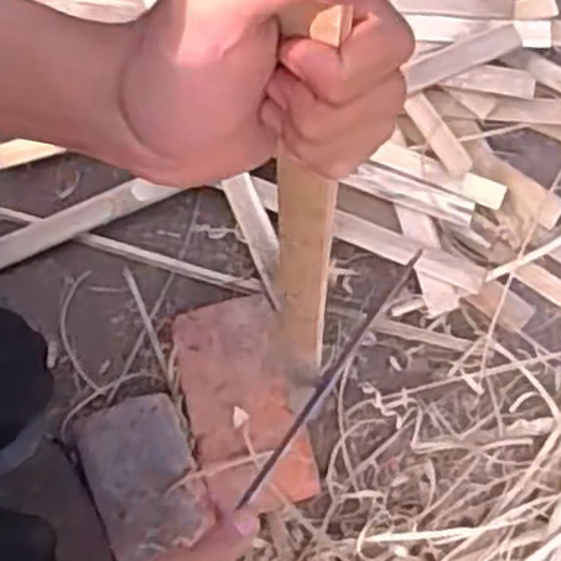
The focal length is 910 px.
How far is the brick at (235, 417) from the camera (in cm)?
74.9
